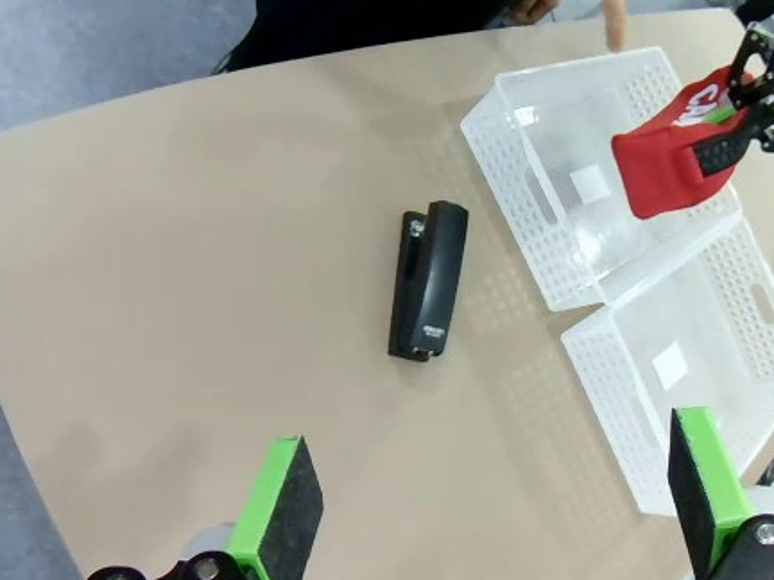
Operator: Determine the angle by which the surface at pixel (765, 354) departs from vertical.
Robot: roughly 7 deg
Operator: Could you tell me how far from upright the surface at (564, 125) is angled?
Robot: roughly 89 deg
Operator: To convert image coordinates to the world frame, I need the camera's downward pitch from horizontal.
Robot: roughly 58 deg
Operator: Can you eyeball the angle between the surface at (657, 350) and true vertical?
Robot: roughly 89 deg
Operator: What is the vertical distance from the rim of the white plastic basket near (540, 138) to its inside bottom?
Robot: roughly 71 mm
